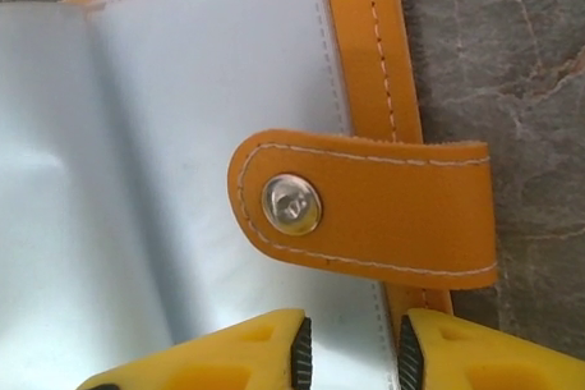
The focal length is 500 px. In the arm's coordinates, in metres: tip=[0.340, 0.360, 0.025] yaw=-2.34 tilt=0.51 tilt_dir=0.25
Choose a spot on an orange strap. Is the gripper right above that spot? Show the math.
Orange strap: at (408, 219)
Where the gripper would land: (360, 326)
Offset right in the image: about 0.014 m
Offset up in the image: about 0.027 m
Image right, in the arm's axes = (cos(yaw), sin(yaw)) = (cos(-2.34), sin(-2.34)) = (-0.696, -0.718)
Image up, in the arm's axes = (-sin(yaw), cos(yaw)) = (0.718, -0.696)
Move = offset right * image right + offset up * image up = 0.014 * (-0.696, -0.718) + 0.027 * (0.718, -0.696) = (0.010, -0.029) m
Target = tip + move = (0.340, 0.360) + (0.010, -0.029) = (0.350, 0.331) m
Length of the move = sqrt(0.010^2 + (-0.029)^2) = 0.031 m
Lined up (within 0.02 m)? 0.031 >= 0.02, so no
